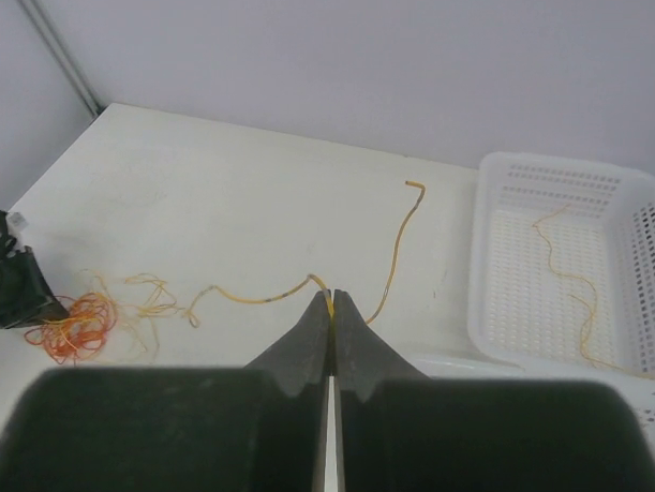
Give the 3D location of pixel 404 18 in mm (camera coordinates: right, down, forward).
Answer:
(113, -332, 613)

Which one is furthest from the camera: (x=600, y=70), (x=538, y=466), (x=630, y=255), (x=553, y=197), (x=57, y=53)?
(x=57, y=53)

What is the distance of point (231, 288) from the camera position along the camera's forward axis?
2.201 ft

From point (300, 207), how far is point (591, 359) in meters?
0.51

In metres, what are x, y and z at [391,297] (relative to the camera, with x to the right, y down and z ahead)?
(0.100, 0.080, 0.645)

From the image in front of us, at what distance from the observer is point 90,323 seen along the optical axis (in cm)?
64.9

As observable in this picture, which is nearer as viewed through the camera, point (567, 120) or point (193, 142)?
point (567, 120)

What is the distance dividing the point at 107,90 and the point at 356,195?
25.00 inches

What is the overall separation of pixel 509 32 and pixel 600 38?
0.374ft

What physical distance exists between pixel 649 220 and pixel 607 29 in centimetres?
27.7

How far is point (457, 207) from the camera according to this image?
74.0cm

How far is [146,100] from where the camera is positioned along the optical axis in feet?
3.08

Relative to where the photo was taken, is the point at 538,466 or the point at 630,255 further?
the point at 630,255

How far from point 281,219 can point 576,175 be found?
1.604 feet

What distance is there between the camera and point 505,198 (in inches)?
28.02

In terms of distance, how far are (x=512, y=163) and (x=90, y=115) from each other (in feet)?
3.08

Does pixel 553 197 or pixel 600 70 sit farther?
pixel 553 197

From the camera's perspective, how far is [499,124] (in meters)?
0.70

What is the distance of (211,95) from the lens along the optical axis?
0.86m

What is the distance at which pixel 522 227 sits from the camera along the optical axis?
2.301 ft

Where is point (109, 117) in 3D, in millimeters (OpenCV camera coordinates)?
(-494, -291, 954)

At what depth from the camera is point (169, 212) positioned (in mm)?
774

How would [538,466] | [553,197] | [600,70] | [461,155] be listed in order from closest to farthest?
[538,466] → [600,70] → [553,197] → [461,155]
